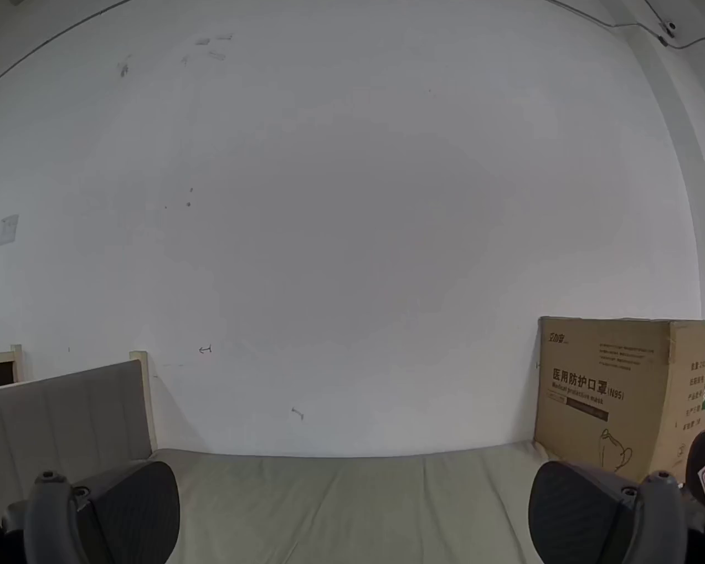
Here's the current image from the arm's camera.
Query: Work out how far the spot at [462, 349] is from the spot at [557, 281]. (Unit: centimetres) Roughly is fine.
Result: 50cm
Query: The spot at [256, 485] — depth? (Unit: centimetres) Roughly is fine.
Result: 77cm
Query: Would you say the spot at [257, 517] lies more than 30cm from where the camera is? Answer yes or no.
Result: yes
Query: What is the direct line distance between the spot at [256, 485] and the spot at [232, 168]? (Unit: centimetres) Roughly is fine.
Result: 109cm
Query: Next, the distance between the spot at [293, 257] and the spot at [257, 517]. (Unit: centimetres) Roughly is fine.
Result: 81cm
